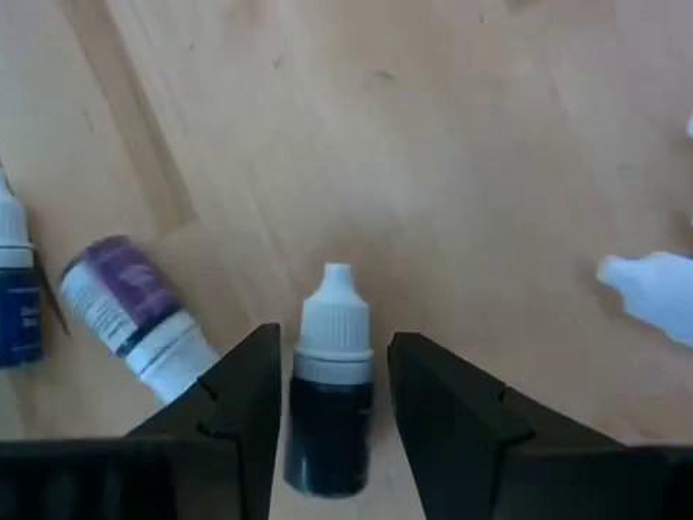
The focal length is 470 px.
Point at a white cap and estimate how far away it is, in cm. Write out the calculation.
Location: (689, 295)
Edges: (666, 333), (688, 259)
Size in the image = √((688 - 666)² + (333 - 259)²) = 77 px
Real size ≈ 1.5 cm
Distance from the camera = focal length × real size / size in the image = 470 × 1.5 / 77 = 9.2 cm
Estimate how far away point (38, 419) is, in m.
0.121
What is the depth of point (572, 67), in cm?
10.7
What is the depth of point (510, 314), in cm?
10.8
